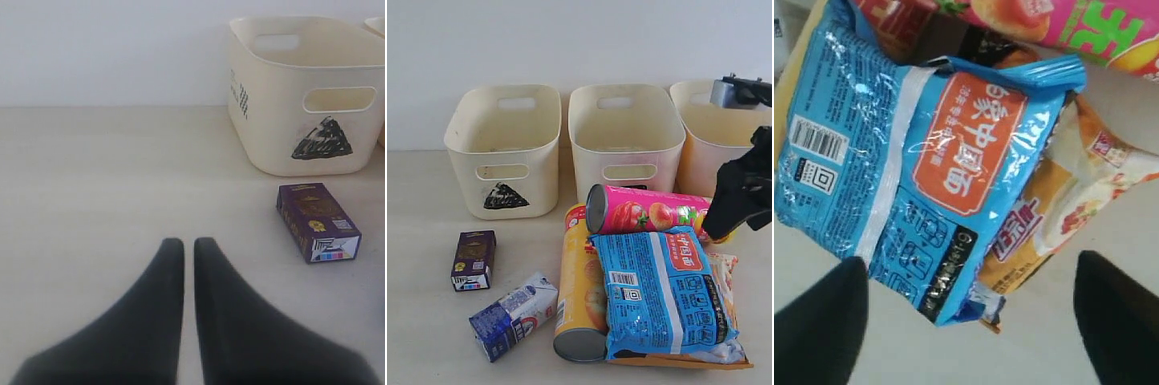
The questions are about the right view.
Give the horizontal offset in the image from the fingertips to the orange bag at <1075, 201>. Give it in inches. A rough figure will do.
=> It comes to 2 in to the right.
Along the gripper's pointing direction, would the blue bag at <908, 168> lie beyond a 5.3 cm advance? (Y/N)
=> Y
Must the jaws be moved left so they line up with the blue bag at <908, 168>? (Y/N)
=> Y
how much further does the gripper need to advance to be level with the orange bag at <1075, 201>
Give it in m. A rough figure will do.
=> About 0.07 m, forward only.
